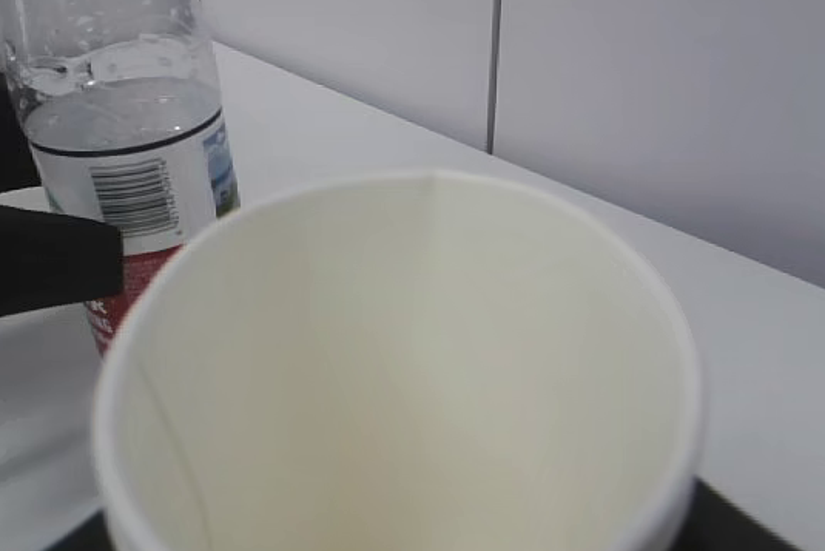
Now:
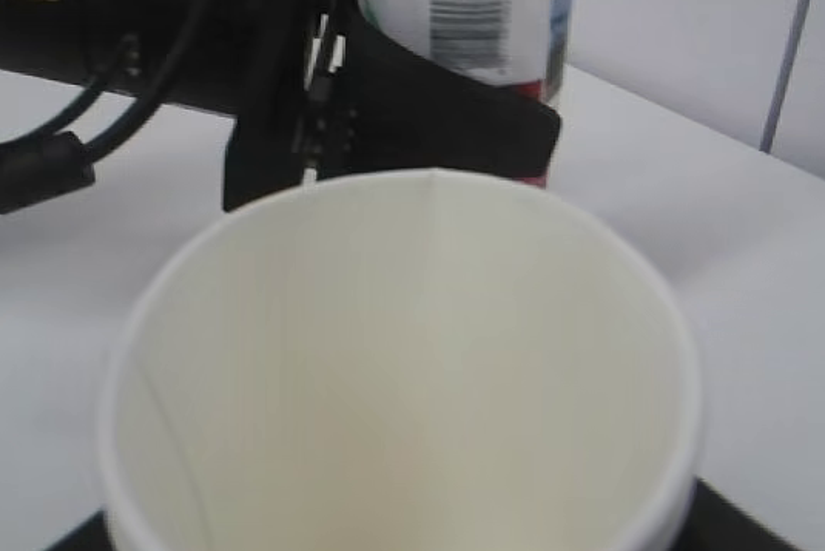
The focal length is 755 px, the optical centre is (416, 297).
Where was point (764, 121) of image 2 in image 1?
[492, 123]
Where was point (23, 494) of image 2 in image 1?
out of view
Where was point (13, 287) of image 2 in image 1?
out of view
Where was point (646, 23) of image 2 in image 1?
[399, 49]
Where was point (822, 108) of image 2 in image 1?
[528, 109]
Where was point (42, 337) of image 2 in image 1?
out of view
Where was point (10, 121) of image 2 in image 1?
out of view
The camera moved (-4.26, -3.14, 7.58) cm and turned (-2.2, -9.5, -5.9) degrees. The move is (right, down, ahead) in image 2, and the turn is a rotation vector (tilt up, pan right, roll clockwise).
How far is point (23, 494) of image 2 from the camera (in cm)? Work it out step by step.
In image 1: out of view, so can't triangulate
Depth: about 26.3 cm
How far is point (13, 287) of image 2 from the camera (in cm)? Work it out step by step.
In image 1: out of view, so can't triangulate
Depth: about 36.5 cm
